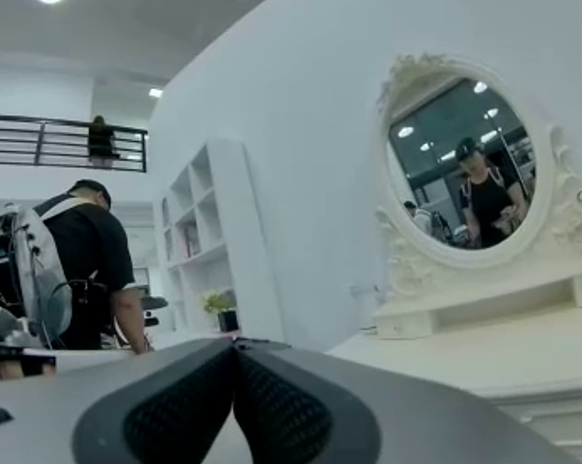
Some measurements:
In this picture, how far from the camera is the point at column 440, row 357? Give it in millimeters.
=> 552 millimeters
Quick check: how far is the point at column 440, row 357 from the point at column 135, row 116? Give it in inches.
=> 204.1 inches
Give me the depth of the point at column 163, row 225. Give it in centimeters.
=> 198.3 centimeters
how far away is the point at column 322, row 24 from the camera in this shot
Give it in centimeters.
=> 102.9 centimeters
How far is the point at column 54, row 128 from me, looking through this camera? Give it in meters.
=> 2.536 meters
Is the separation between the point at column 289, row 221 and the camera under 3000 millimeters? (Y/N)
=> Y
